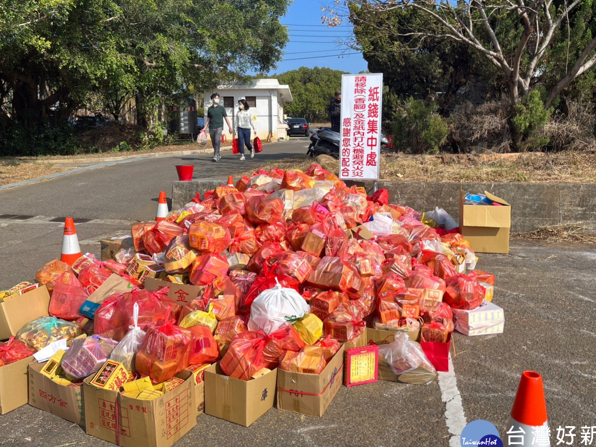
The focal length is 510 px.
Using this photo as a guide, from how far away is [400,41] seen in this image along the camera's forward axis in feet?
39.4

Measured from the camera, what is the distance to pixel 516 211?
7.44 metres

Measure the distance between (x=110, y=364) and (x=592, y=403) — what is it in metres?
2.79

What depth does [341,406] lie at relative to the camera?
10.0ft

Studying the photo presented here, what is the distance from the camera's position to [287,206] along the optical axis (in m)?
5.36

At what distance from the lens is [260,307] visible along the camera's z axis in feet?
11.3

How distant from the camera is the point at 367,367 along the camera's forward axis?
10.8 ft

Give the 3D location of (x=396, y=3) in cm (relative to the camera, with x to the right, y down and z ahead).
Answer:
(181, -403, 926)

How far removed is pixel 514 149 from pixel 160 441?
9.29m

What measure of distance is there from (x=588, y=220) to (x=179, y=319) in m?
6.35

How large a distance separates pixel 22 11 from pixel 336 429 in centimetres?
947

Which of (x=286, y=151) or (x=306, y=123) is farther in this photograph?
(x=306, y=123)

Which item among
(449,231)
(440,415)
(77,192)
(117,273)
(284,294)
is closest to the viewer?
(440,415)

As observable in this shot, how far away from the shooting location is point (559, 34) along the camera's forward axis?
426 inches

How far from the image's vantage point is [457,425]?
2841mm

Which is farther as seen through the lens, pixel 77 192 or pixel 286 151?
pixel 286 151

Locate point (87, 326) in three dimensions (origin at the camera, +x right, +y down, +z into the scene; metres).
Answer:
(-1.51, 0.74, 3.63)

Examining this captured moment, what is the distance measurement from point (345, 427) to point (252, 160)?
11.8 m

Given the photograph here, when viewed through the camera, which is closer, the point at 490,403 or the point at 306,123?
the point at 490,403

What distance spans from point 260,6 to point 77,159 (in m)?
12.0

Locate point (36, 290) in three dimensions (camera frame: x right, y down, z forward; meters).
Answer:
(-1.92, 0.49, 3.71)

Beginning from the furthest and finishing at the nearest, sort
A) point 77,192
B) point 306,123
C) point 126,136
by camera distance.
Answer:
point 306,123
point 126,136
point 77,192

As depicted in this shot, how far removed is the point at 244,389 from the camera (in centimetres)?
278
